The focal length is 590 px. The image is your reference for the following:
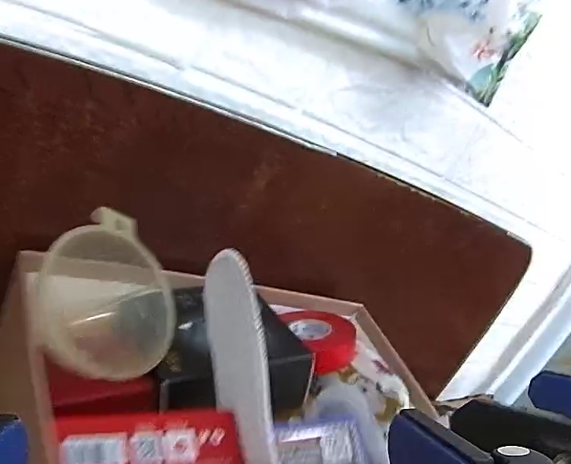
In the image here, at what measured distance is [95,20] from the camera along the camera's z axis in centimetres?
32.6

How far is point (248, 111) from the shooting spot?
1.374ft

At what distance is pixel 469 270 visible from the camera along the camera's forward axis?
61.6 centimetres

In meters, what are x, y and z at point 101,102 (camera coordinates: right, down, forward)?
(-0.108, -0.079, 0.333)

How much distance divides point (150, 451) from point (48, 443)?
5.2 cm

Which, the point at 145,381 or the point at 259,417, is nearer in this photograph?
the point at 259,417

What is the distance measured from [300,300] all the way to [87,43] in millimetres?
266

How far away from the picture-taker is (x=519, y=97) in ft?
1.844

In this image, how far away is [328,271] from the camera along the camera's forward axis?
1.668 ft

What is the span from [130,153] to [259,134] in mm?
90

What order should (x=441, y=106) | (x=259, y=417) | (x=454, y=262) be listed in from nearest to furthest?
(x=259, y=417)
(x=441, y=106)
(x=454, y=262)

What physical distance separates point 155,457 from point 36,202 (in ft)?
0.585

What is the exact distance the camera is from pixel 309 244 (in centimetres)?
47.9

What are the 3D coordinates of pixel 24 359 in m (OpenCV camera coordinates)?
(-0.138, 0.067, 0.286)

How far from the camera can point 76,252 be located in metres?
0.325

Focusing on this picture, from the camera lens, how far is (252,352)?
29.3cm

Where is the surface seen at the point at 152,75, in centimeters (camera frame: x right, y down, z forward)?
(-8.4, -10.3, 36.5)

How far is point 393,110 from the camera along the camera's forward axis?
1.598 feet

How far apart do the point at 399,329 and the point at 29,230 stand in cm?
40.1

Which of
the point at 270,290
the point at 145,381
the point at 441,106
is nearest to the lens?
the point at 145,381

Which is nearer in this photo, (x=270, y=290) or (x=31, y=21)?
(x=31, y=21)

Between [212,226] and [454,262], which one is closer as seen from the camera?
[212,226]

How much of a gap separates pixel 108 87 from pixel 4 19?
7.6cm
